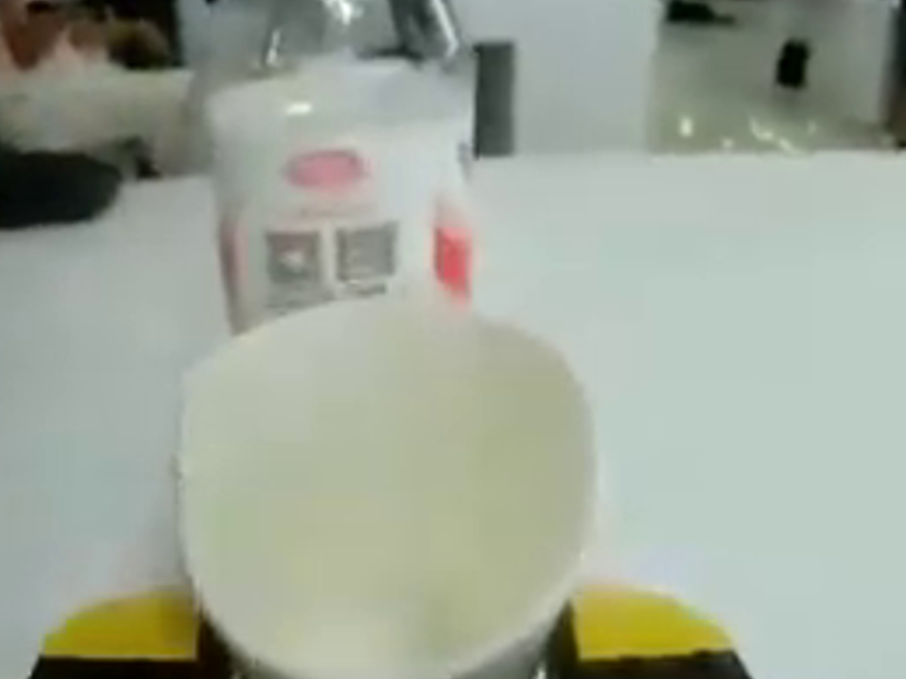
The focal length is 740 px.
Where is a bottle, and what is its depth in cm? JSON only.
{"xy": [341, 106], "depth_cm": 13.4}
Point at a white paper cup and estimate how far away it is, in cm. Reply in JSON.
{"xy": [386, 456], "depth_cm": 9.8}
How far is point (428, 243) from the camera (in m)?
0.145
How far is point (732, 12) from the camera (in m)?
4.322
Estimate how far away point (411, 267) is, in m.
0.143
